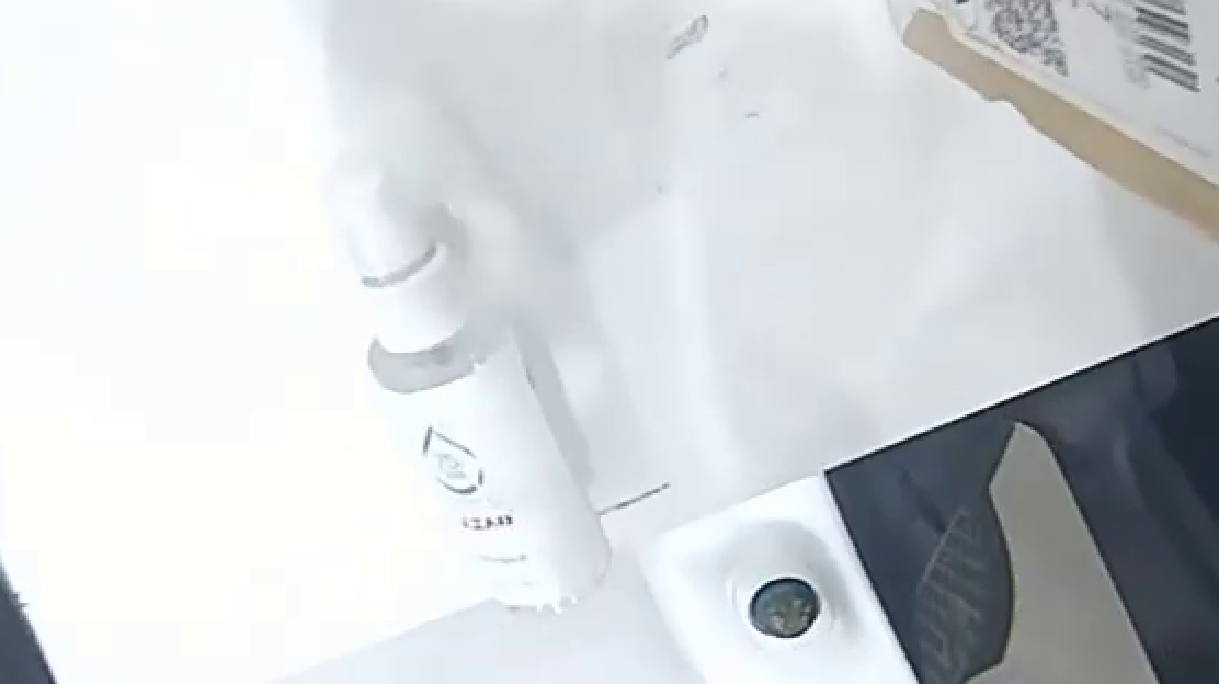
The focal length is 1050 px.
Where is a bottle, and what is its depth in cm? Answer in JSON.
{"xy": [481, 435], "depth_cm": 27.4}
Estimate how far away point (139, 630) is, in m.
0.356
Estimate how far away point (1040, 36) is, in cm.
17.9
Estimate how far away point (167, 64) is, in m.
0.255
